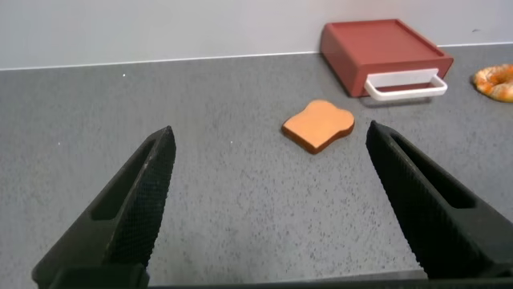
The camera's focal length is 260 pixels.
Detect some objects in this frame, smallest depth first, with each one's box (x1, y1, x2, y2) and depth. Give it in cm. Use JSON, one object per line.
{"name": "toy bread slice", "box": [282, 100, 354, 154], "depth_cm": 46.0}
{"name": "red box", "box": [321, 19, 454, 97], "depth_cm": 54.3}
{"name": "orange toy pretzel", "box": [474, 64, 513, 102], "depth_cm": 55.0}

